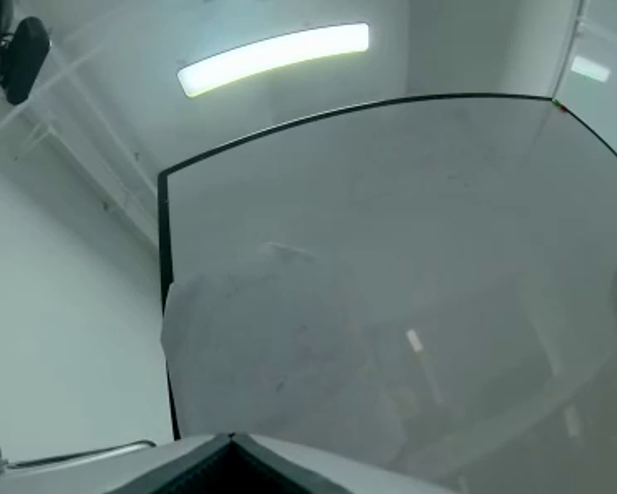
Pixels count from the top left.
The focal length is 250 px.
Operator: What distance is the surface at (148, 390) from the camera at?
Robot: 170.6 centimetres
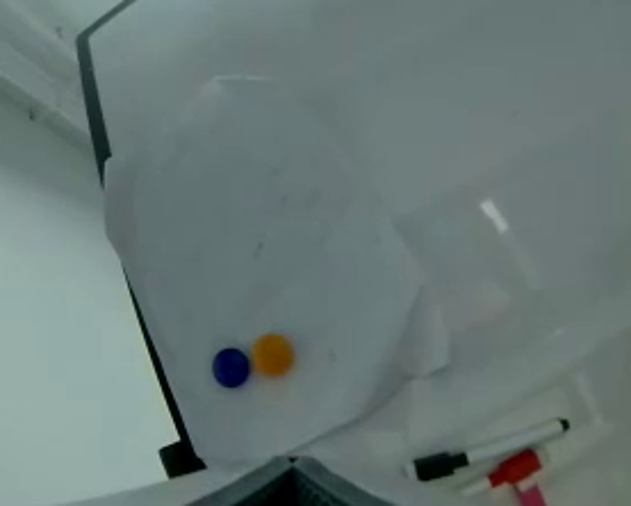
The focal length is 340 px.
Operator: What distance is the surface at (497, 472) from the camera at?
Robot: 18.7 centimetres
